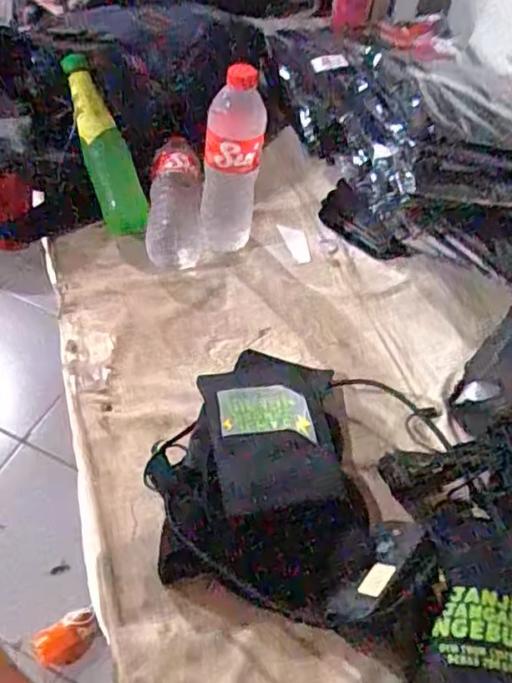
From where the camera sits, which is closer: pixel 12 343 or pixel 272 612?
pixel 272 612

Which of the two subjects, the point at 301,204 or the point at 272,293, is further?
the point at 301,204

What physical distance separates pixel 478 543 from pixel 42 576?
3.669 feet

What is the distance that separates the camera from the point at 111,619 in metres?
0.47

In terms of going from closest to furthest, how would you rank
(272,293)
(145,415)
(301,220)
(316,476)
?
(316,476)
(145,415)
(272,293)
(301,220)

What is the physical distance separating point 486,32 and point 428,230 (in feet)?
1.50

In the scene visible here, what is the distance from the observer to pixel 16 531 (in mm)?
1408

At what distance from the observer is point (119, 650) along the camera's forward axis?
0.46 m

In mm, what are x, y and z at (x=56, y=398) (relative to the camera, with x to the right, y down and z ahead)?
(-515, 147, 1600)

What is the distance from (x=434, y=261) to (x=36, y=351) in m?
1.28

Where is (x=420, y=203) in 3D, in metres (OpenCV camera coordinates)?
(0.192, -0.161, 0.737)

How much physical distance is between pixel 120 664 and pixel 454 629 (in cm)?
24.9

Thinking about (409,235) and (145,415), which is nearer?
(145,415)

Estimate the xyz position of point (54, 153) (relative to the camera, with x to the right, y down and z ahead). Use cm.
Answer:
(-25.0, -23.4, 76.9)

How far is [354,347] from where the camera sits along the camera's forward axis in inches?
27.64

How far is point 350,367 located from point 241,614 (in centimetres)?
28.9

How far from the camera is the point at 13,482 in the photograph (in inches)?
58.79

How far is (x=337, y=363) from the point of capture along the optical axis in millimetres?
685

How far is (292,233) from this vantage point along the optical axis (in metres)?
0.83

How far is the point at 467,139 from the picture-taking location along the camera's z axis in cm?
71.0

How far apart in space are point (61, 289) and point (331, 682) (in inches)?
18.99

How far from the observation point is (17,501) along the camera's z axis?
145.4cm

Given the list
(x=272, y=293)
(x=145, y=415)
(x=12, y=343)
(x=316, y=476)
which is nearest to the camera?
(x=316, y=476)
